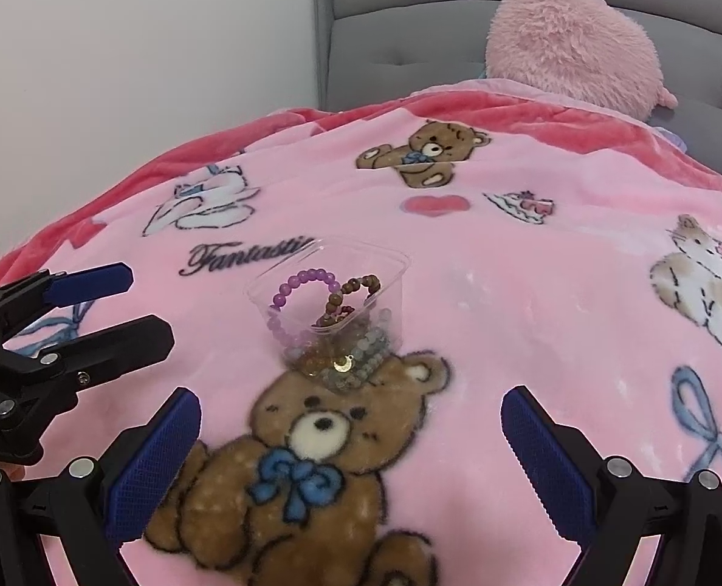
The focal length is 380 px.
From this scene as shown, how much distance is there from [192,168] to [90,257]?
0.31 meters

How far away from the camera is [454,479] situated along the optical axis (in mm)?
191

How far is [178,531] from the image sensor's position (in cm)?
17.5

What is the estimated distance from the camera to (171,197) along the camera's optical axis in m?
0.59

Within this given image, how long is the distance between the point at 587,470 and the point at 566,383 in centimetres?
18.6

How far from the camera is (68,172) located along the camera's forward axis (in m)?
0.68

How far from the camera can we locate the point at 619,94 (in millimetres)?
541

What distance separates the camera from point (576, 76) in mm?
570

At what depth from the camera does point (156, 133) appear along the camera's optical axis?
0.83 metres

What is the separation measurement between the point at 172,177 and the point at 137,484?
2.485ft

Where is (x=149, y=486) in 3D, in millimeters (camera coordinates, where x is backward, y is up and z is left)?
(-73, -48, 52)

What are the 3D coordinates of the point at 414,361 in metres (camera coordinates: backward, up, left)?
(-0.275, -0.051, -0.040)

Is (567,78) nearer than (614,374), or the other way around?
(614,374)

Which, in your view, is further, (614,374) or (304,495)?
(614,374)

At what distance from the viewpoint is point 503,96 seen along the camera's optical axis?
61.4 centimetres

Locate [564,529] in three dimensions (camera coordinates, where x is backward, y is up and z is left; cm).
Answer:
(-6.5, -5.5, -4.8)

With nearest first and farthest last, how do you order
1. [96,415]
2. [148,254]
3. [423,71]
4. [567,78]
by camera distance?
[96,415] → [148,254] → [567,78] → [423,71]

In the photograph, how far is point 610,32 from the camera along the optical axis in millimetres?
482

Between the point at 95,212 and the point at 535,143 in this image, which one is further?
the point at 95,212

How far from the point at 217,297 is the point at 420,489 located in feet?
0.90

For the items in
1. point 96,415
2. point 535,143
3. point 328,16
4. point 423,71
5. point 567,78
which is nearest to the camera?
point 96,415

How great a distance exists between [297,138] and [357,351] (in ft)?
2.09

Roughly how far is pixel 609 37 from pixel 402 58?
0.59 meters
